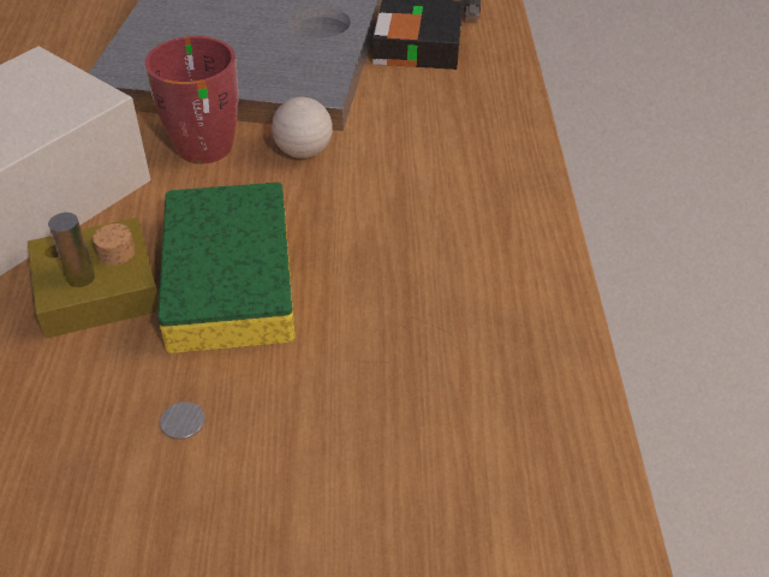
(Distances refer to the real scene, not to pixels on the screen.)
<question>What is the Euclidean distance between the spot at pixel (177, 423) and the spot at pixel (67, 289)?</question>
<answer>Approx. 11.2 cm</answer>
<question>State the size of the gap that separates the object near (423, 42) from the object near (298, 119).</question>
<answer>Approx. 10.5 cm</answer>
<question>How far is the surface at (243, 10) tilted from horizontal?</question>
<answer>Approx. 0 degrees</answer>
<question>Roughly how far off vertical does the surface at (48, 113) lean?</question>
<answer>Approx. 90 degrees</answer>
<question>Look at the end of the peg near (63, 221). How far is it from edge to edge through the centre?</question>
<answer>Approx. 1.6 cm</answer>
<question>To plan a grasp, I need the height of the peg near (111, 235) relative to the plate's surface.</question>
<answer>Approx. 1.4 cm</answer>
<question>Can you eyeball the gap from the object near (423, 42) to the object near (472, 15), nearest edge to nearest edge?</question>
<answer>Approx. 0.5 cm</answer>
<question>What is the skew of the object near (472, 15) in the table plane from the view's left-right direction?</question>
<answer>Approx. 86 degrees</answer>
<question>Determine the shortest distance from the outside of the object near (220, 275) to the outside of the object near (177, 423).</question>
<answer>Approx. 3.6 cm</answer>
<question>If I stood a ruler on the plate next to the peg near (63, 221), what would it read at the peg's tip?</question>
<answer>Approx. 4.4 cm</answer>
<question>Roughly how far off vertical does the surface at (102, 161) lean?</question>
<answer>Approx. 0 degrees</answer>
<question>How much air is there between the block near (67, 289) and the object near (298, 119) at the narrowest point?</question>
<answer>Approx. 11.6 cm</answer>
